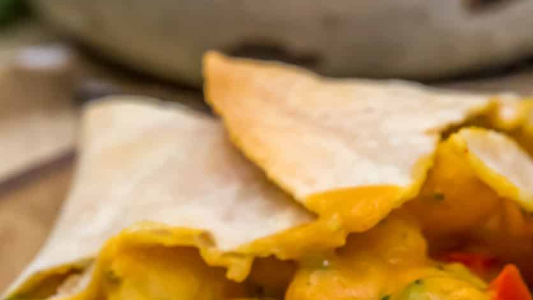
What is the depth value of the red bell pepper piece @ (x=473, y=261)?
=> Looks like 12.7 in.
